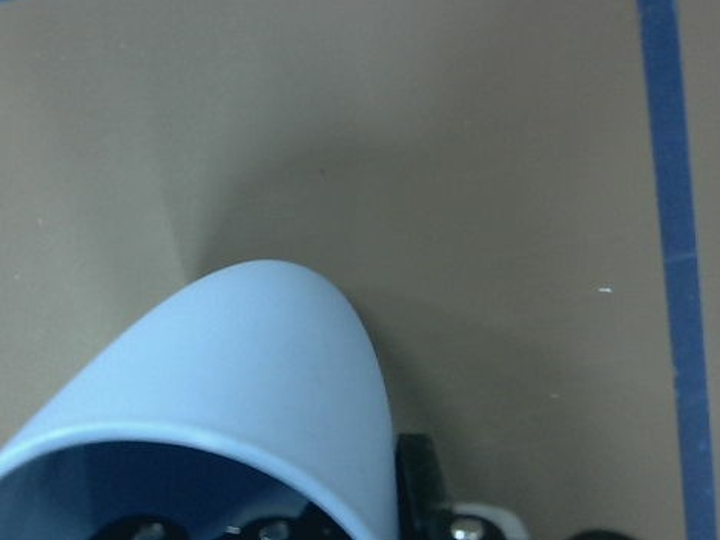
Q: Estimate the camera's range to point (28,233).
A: ~21.6 cm.
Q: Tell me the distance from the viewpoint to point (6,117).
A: ~20.7 cm.
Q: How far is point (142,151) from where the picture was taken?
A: ~20.8 cm.
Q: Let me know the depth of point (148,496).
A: ~17.5 cm.
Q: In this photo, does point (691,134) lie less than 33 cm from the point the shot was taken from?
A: Yes.
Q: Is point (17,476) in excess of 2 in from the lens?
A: Yes.
